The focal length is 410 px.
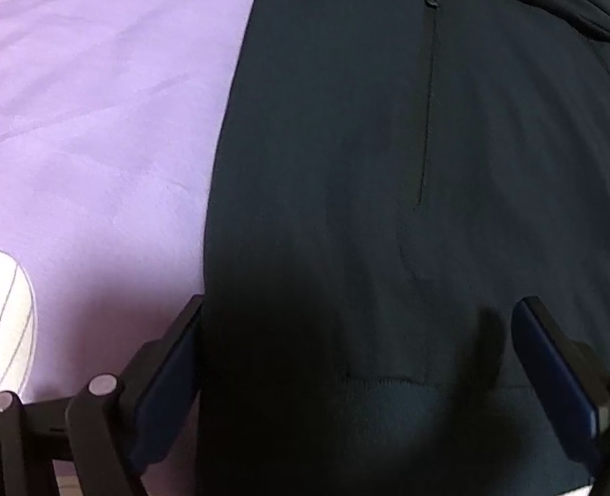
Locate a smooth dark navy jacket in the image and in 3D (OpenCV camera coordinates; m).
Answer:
(479,170), at (0.069, -0.030, 0.151)

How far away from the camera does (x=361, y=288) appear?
0.125m

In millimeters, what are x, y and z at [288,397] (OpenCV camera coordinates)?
(-6, 41, 108)

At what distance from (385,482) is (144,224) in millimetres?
105

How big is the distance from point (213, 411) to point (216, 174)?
7.1 cm

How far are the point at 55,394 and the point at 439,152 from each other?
0.159 m

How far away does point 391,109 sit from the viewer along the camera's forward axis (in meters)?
0.154

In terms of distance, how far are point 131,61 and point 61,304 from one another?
98 millimetres

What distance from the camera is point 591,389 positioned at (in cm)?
6.7

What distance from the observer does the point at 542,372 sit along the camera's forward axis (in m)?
0.088

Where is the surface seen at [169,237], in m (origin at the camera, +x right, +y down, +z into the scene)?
(-0.042, -0.002, 0.123)

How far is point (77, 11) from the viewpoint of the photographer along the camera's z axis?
0.488 ft

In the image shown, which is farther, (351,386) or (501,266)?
(501,266)

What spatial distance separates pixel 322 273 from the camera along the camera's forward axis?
0.124 metres

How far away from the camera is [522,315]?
10.4 centimetres

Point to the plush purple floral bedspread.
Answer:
(41, 78)

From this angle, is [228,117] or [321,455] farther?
[228,117]

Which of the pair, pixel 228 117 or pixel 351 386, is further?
pixel 228 117

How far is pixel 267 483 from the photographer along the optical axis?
9.8 centimetres
